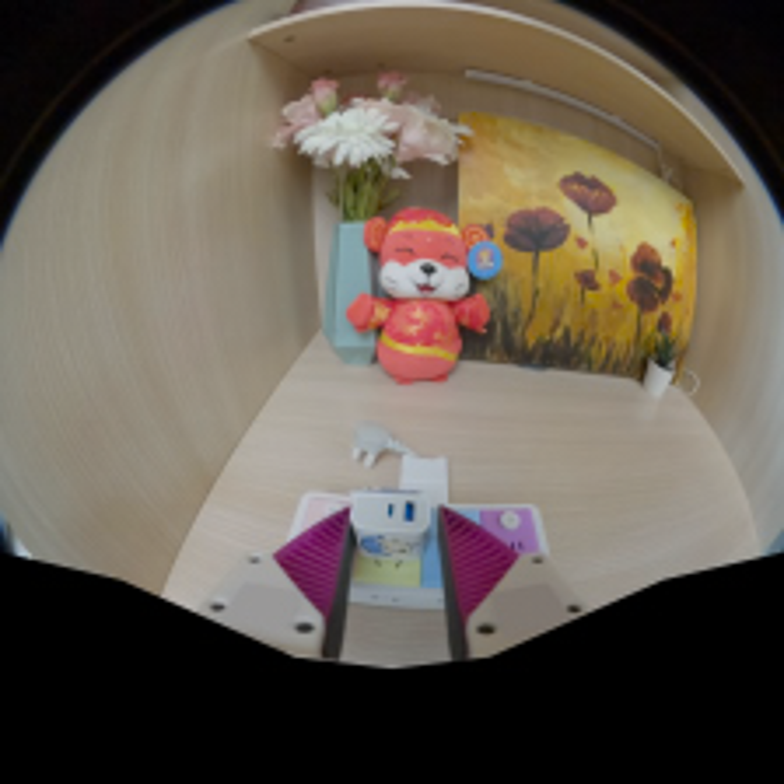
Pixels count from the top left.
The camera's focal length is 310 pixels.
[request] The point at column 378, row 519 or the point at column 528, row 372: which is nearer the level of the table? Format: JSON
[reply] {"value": "point at column 528, row 372"}
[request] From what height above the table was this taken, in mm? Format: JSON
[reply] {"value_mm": 227}
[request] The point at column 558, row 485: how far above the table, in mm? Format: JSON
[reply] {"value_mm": 0}
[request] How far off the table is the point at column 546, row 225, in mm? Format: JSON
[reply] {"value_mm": 222}
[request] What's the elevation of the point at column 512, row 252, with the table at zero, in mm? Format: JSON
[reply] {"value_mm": 171}
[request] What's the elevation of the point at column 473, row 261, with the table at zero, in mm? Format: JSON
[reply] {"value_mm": 157}
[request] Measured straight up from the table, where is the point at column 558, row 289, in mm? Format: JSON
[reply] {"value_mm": 129}
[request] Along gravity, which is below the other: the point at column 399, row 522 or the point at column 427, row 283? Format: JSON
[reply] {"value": "point at column 399, row 522"}
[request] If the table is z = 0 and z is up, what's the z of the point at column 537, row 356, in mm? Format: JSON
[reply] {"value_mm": 22}
